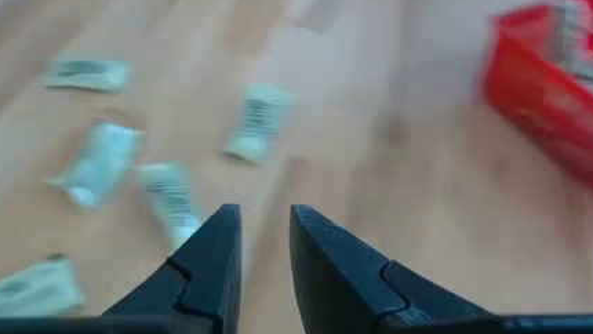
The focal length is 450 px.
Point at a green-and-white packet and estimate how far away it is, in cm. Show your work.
Position in the image: (88, 181)
Edges: (83, 146), (120, 180)
Size in pixels = √((120 - 83)² + (180 - 146)²) = 50 px
Actual size ≈ 2.9 cm
Distance = focal length × actual size / size in pixels = 450 × 2.9 / 50 = 26.1 cm
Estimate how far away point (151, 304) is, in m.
0.062
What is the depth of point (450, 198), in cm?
26.2
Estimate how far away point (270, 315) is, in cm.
21.2
